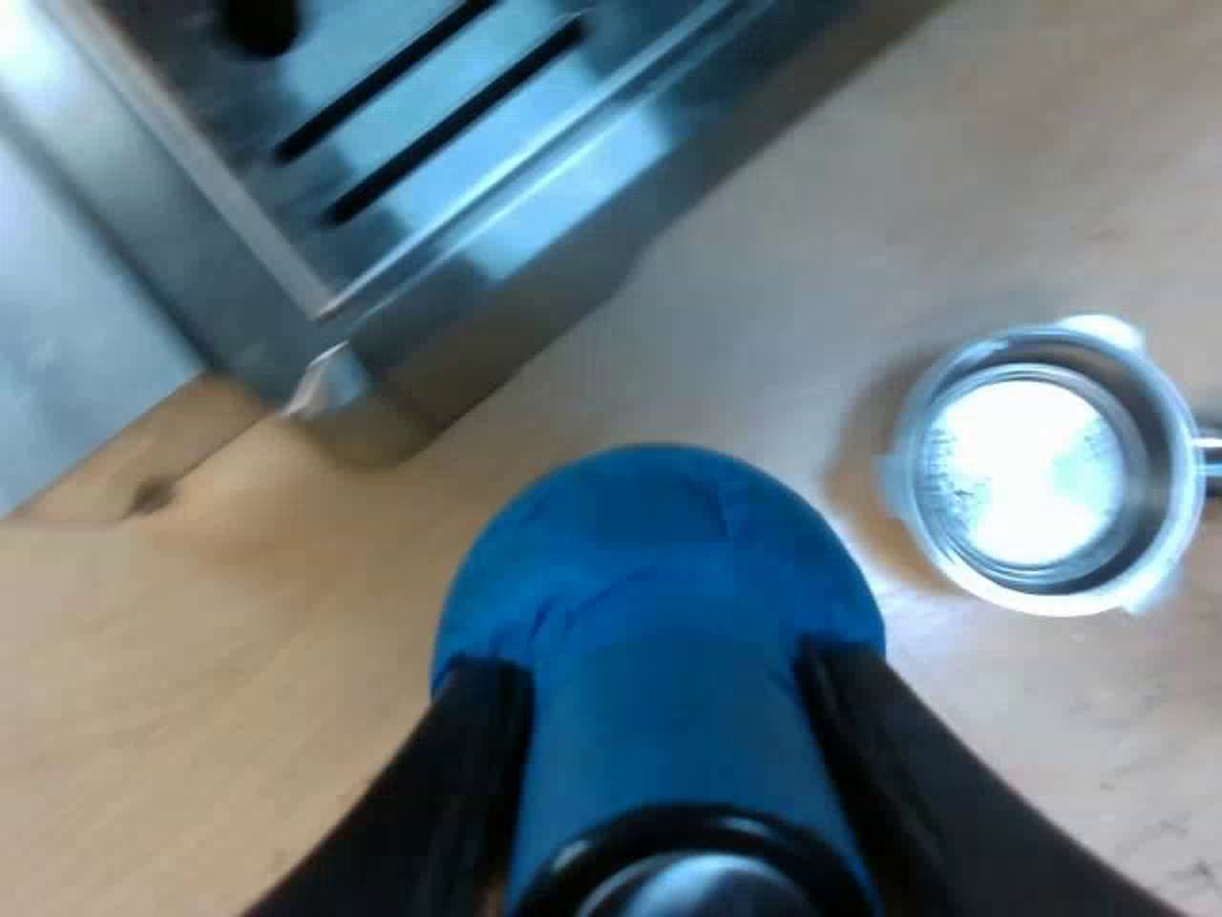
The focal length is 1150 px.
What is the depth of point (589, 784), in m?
0.082
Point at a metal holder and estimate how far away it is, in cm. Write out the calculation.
Position in the image: (1041, 467)
Edges: (943, 575), (1165, 373)
Size in the image = √((1165 - 943)² + (575 - 373)²) = 300 px
True size ≈ 6.0 cm
Depth = focal length × true size / size in the image = 1150 × 6.0 / 300 = 23.0 cm
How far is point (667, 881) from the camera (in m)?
0.076
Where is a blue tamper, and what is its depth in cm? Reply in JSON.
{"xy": [661, 575], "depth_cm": 11.2}
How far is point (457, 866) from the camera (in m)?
0.082
